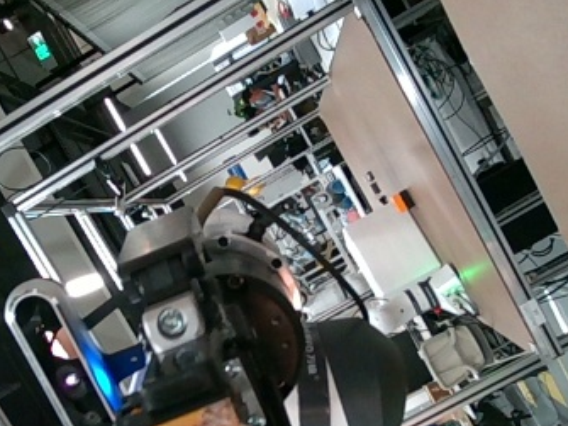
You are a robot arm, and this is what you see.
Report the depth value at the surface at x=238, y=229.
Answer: Around 350 millimeters
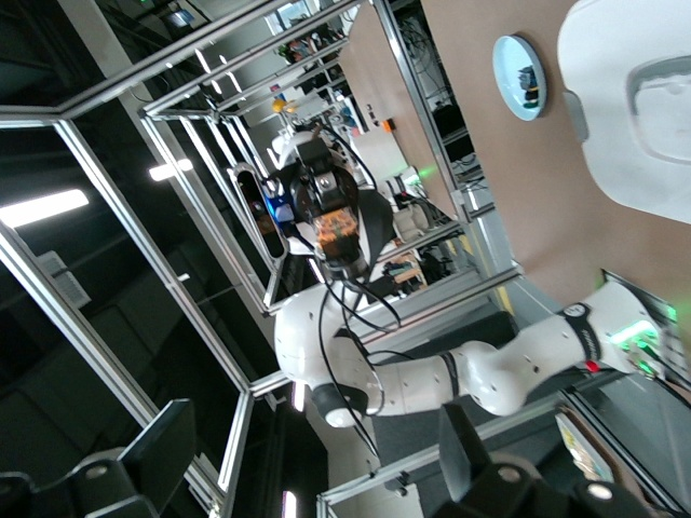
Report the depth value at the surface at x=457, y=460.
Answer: Around 123 millimeters
